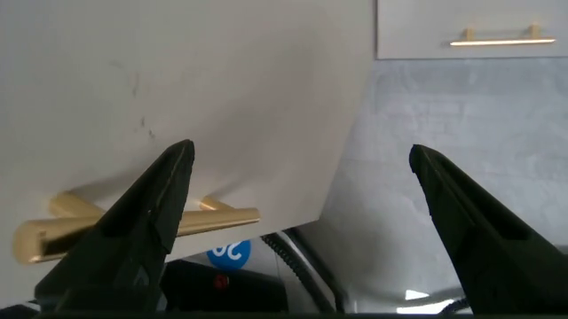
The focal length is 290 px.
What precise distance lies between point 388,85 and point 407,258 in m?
0.451

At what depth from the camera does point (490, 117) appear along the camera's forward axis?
0.700m

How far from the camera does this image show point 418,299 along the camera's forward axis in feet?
2.306

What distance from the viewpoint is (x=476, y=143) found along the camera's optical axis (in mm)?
707

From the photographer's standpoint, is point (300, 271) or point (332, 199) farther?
point (332, 199)

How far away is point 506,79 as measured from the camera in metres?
0.694

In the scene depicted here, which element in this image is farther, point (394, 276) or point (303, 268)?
point (394, 276)

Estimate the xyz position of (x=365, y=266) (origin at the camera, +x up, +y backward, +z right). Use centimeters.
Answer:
(-28.1, -74.9, 21.2)

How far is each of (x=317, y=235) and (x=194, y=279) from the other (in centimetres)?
34.3

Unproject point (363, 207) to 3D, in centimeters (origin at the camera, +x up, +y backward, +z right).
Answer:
(-13.3, -77.0, 21.3)

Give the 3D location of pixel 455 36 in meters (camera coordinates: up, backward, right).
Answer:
(0.229, -0.547, 0.327)

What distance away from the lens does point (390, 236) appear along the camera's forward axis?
741 mm

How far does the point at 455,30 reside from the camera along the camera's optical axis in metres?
0.526

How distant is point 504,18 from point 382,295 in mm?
642

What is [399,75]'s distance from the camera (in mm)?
771

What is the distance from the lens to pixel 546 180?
65.8cm

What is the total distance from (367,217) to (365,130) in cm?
23.3

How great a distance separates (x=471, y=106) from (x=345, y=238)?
1.505 feet

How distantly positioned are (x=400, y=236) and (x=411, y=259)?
6.0 centimetres

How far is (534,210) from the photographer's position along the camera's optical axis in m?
0.657
